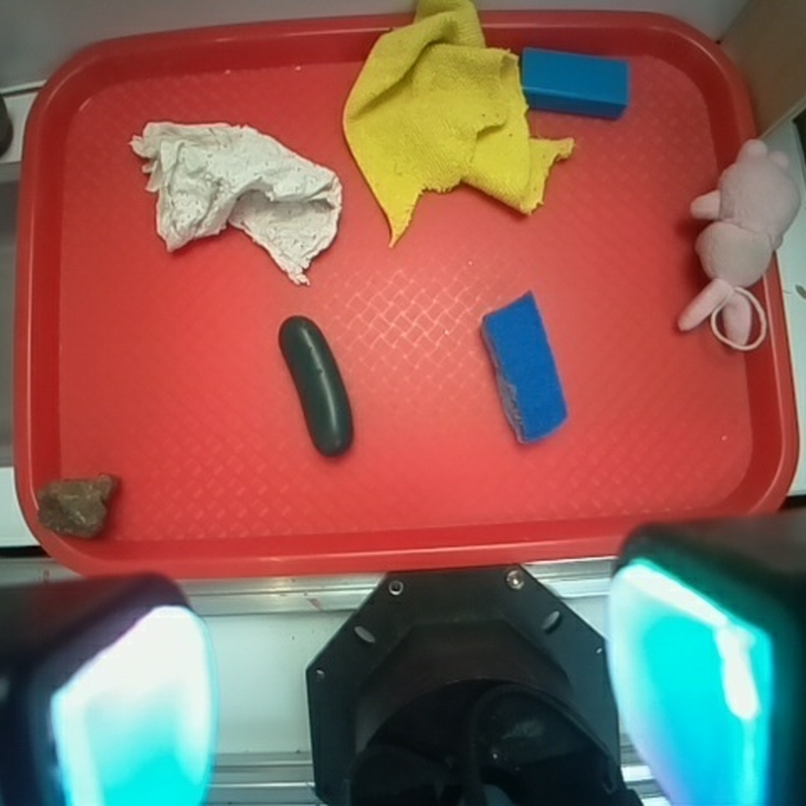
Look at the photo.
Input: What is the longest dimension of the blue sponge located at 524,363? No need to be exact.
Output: 7 cm
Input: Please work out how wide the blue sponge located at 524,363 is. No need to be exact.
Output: 3 cm
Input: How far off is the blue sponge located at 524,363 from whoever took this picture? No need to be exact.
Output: 28 cm
